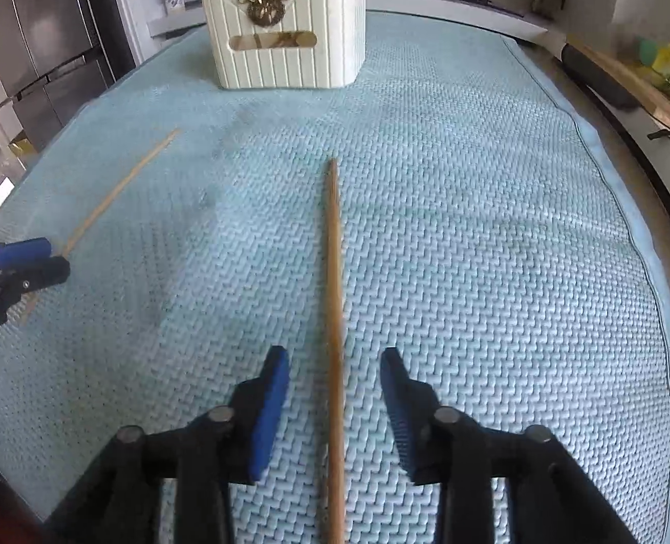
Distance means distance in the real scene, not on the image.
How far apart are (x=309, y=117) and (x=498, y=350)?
0.236 metres

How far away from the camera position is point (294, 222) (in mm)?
190

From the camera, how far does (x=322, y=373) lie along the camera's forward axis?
0.461 feet

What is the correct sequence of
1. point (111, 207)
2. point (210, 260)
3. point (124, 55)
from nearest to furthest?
point (210, 260) < point (111, 207) < point (124, 55)

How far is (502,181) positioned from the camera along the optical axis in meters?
0.210

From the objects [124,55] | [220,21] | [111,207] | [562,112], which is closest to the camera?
[111,207]

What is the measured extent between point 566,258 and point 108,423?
0.295 meters

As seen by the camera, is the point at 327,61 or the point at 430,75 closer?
the point at 327,61

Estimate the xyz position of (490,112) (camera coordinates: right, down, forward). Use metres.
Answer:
(0.162, -0.166, 0.269)

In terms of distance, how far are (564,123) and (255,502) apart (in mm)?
442

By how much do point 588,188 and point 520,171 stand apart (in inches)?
3.10

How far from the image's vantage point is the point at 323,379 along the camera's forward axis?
13.9cm

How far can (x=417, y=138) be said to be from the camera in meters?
0.237

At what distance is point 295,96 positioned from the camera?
0.286m

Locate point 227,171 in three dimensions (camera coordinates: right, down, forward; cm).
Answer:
(-8.1, -7.6, 22.0)

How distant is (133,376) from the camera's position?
0.447 ft

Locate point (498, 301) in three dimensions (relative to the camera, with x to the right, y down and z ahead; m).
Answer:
(0.090, 0.016, 0.156)

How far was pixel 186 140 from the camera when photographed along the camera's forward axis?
0.831 feet

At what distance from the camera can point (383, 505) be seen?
10.5cm

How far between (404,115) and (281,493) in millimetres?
294

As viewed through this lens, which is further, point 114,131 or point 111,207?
point 114,131

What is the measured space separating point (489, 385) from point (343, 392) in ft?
0.233
